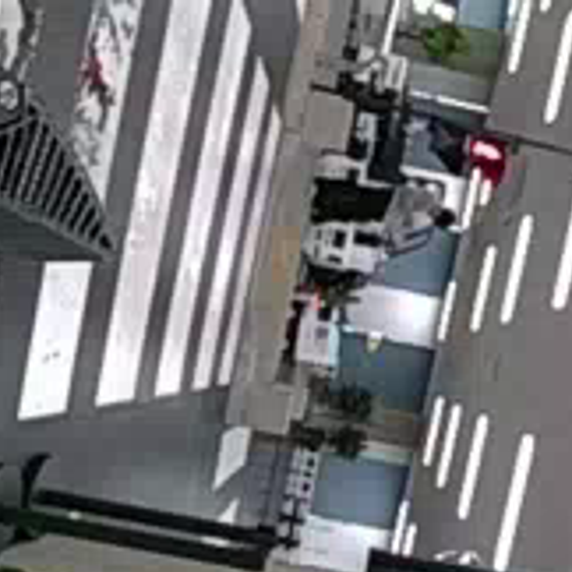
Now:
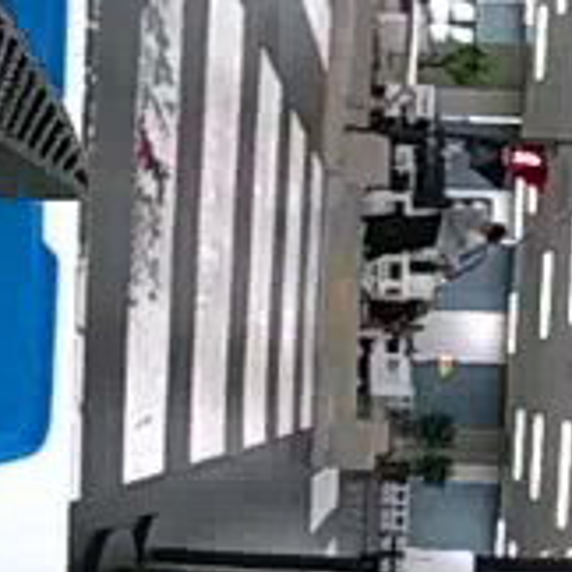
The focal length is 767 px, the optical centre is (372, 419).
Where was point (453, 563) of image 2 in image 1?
[351, 538]
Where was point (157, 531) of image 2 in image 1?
[48, 471]
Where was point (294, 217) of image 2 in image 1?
[244, 167]
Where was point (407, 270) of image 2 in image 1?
[351, 240]
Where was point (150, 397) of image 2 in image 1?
[61, 331]
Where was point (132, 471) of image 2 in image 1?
[31, 406]
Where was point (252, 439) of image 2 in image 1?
[165, 388]
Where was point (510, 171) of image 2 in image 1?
[468, 159]
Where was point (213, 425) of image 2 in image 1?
[126, 369]
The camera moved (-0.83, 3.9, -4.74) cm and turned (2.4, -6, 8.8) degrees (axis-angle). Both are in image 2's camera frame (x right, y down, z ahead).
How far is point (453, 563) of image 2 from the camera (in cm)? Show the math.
In image 1: (351, 538)
Lens distortion: small
With the camera's turn undone = (351, 538) rotated by (-2.4, 6, -8.8) degrees = (452, 567)
Shift in y = 567 - 563 = 4 px, too small to triangulate
Estimated depth ~ 1170.6 cm
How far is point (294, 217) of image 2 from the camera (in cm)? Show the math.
In image 1: (244, 167)
Lens distortion: small
With the camera's turn undone = (244, 167) rotated by (-2.4, 6, -8.8) degrees = (293, 221)
Shift in y = 221 - 217 = 4 px, too small to triangulate
Estimated depth ~ 520.9 cm
